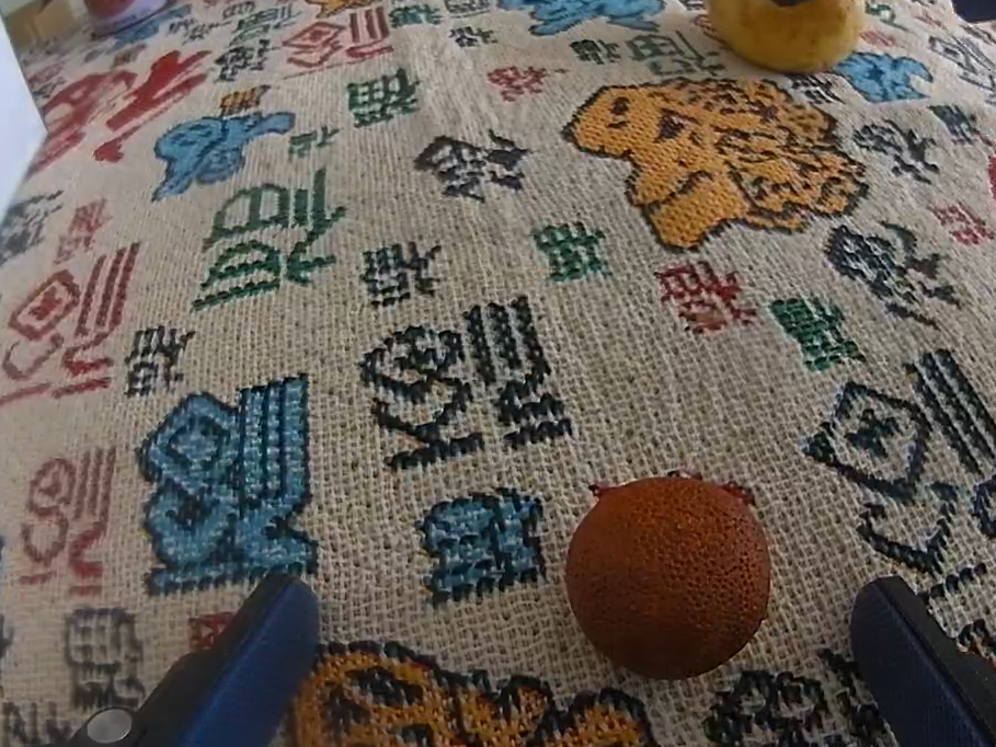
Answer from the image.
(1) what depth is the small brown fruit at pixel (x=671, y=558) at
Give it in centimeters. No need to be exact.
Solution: That's 9 centimeters.
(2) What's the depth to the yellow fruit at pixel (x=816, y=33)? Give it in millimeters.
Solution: Somewhere near 210 millimeters.
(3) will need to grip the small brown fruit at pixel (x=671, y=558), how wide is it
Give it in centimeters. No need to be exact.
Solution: Close to 3 centimeters.
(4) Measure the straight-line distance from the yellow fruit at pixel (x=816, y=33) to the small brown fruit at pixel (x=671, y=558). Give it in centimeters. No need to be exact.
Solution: About 21 centimeters, straight-line.
